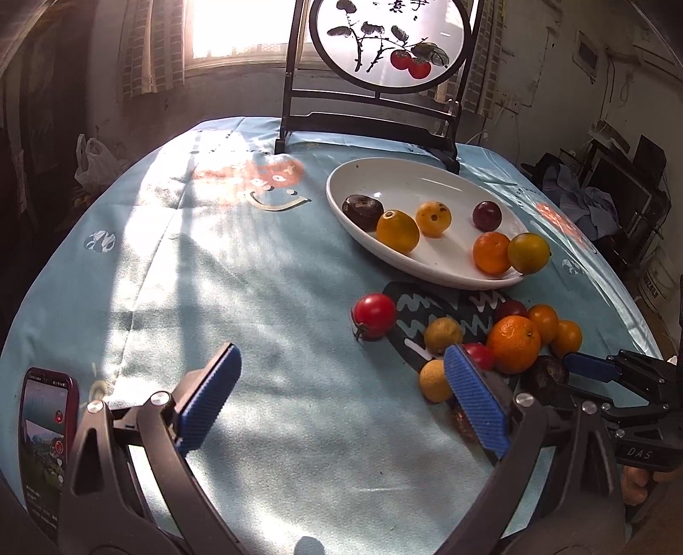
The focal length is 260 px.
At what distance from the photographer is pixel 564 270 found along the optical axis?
266 mm

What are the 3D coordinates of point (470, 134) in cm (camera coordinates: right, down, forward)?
(60.9, -64.4, 101.5)

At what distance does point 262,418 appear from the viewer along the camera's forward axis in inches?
5.08

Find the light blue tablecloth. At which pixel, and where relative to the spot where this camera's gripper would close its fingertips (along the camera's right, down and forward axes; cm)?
(192, 278), offset (-12.1, -2.9, 6.0)

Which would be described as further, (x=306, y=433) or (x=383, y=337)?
(x=383, y=337)

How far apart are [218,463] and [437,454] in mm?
127

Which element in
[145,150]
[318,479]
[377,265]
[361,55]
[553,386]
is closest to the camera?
[318,479]

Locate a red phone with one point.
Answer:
(45,444)

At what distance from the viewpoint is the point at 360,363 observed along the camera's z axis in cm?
16.5

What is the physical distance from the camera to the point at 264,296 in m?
0.192

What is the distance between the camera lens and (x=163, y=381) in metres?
0.129

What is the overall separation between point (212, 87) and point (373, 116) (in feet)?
2.343

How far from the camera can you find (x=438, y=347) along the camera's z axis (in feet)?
0.550

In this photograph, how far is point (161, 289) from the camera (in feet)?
0.578

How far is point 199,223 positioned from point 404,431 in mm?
258

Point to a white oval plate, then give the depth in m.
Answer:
(346, 179), 0.307 m

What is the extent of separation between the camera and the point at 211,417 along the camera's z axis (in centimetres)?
7.5

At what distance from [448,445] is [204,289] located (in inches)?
8.07

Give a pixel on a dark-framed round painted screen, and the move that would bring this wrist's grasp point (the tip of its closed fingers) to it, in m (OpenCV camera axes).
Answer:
(384, 47), offset (0.081, -0.450, 0.221)

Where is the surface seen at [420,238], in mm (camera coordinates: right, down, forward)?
(83, -34, 267)

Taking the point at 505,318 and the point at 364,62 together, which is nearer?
the point at 505,318
